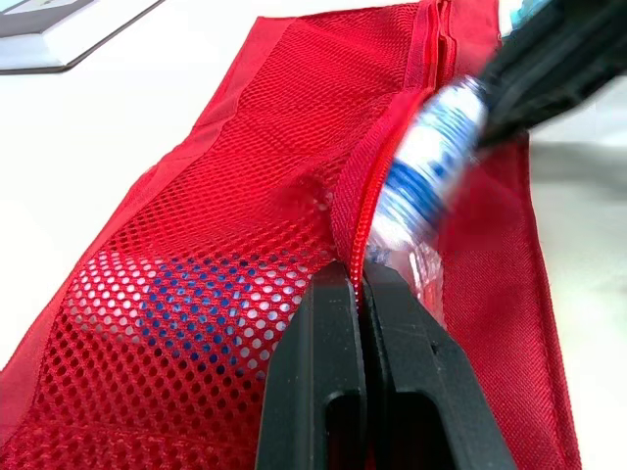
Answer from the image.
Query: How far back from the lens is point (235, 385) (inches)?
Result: 3.7 in
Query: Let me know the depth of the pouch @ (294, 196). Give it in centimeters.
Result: 13.0 cm
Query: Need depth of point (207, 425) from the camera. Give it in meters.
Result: 0.091 m
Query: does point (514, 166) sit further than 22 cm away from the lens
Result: nope
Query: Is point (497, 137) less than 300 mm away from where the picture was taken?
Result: yep
